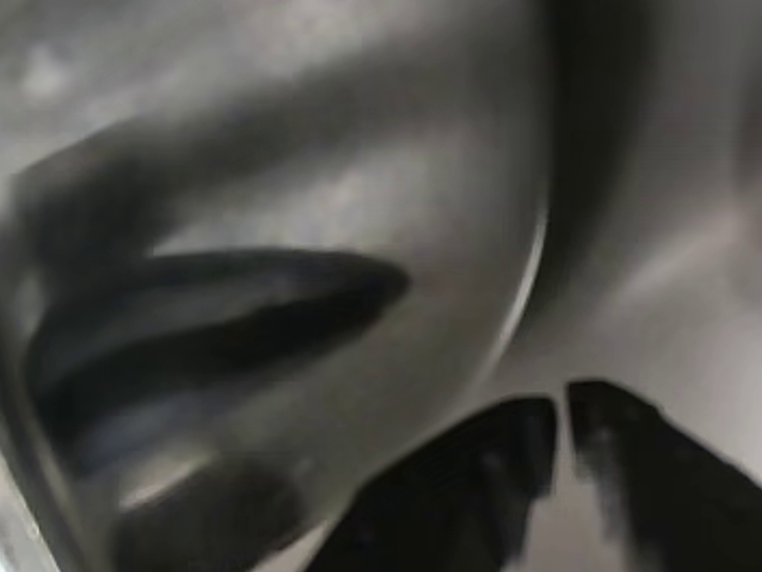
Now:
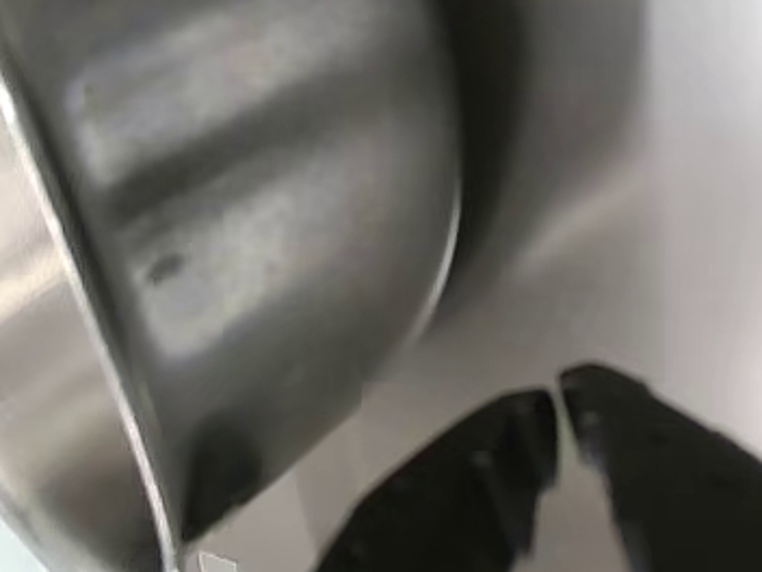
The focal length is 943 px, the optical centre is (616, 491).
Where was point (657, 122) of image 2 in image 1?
out of view
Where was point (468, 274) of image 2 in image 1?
[543, 321]
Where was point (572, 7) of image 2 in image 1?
[723, 9]
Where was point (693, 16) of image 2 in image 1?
out of view
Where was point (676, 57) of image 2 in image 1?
out of view
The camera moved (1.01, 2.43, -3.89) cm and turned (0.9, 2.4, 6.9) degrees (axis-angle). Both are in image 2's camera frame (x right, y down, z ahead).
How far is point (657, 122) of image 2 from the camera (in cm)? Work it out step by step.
In image 1: out of view, so can't triangulate
Depth by eye ≈ 16.3 cm
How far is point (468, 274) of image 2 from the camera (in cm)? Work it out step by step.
In image 1: (543, 321)
Lens distortion: too large to triangulate
Depth by eye ≈ 21.7 cm
